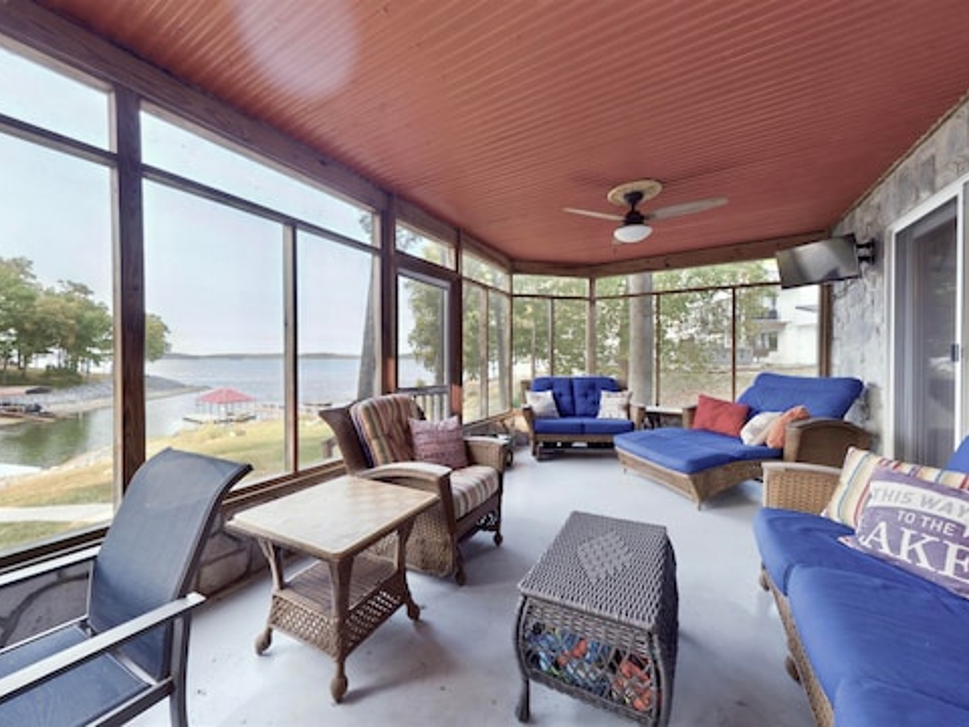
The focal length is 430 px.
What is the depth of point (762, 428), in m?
3.67
